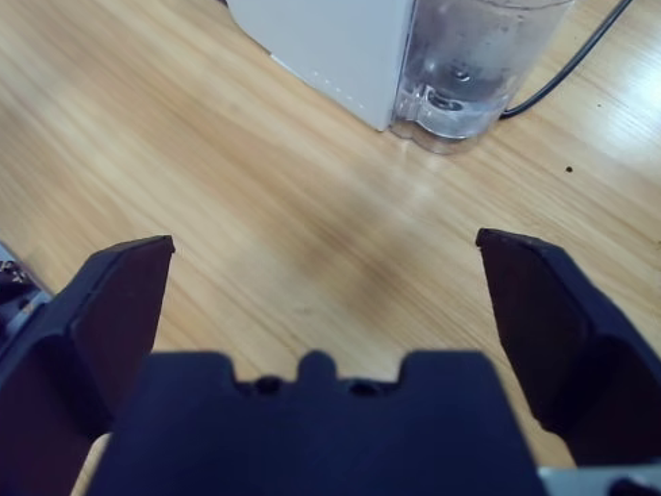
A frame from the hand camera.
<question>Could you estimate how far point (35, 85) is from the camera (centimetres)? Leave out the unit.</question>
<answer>35.6</answer>
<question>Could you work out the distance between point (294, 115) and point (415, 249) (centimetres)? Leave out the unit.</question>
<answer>15.1</answer>
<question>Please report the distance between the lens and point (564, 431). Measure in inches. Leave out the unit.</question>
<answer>3.3</answer>
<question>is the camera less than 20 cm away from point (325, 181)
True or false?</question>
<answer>false</answer>
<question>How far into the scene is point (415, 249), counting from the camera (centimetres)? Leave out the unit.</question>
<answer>30.7</answer>
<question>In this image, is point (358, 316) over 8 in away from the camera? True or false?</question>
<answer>true</answer>
